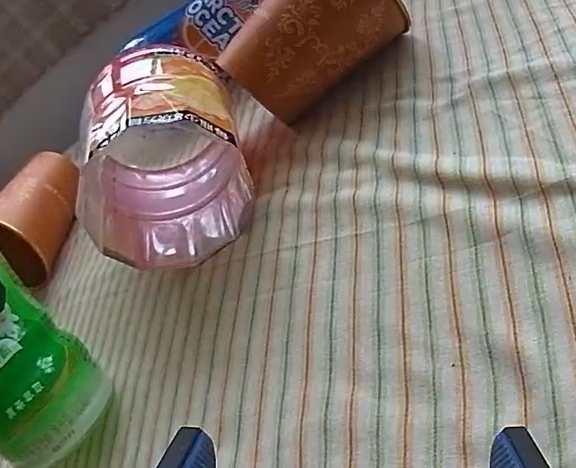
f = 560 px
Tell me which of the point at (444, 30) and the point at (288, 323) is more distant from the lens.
the point at (444, 30)
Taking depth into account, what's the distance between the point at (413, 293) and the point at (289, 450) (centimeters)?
6.6 centimeters
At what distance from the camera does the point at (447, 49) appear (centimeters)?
25.3 centimeters
